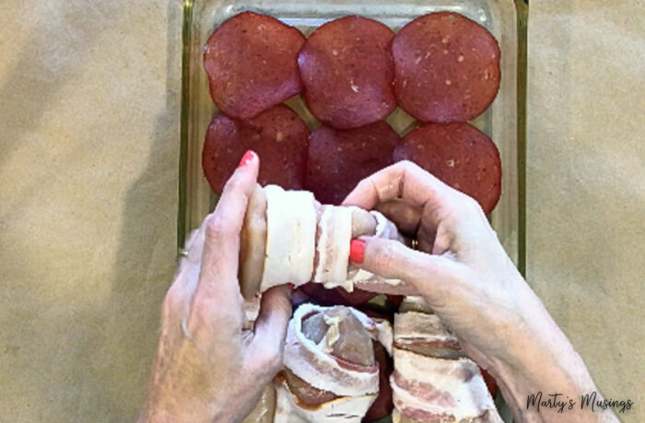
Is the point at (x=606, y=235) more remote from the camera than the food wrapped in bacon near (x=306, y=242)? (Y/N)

Y

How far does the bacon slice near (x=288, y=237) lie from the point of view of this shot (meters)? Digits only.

0.559

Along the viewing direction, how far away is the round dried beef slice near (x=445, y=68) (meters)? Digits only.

0.682

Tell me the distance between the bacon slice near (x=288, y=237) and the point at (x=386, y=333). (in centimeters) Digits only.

14.9

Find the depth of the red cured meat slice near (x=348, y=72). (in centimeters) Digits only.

67.7

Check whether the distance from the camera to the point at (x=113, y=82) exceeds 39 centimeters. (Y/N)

Y

